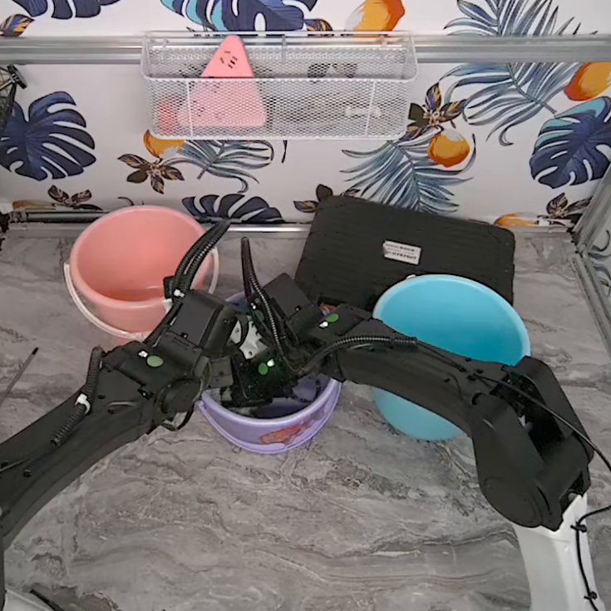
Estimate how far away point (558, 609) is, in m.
0.623
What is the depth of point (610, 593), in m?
0.819
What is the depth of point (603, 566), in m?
0.845
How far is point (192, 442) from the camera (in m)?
0.956
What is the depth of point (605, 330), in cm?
112.0
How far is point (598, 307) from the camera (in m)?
1.162
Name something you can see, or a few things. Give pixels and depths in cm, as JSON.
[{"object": "black plastic tool case", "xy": [362, 248], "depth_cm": 111.4}]
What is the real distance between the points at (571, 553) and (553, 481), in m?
0.100
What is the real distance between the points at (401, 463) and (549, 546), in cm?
37.2
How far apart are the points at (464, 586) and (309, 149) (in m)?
0.743
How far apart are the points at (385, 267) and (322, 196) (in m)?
0.207
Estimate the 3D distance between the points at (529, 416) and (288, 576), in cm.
42.0
